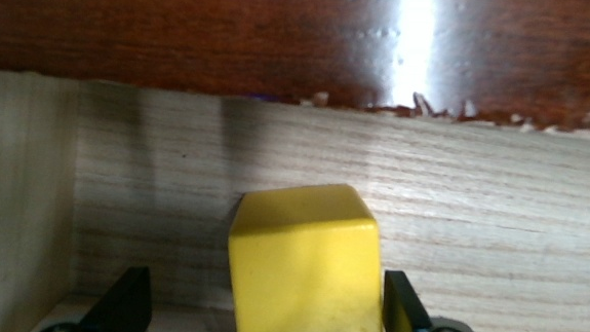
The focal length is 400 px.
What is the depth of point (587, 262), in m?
0.187
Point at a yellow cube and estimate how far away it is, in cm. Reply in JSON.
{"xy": [302, 244], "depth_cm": 12.9}
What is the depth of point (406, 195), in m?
0.180
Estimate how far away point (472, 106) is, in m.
0.085
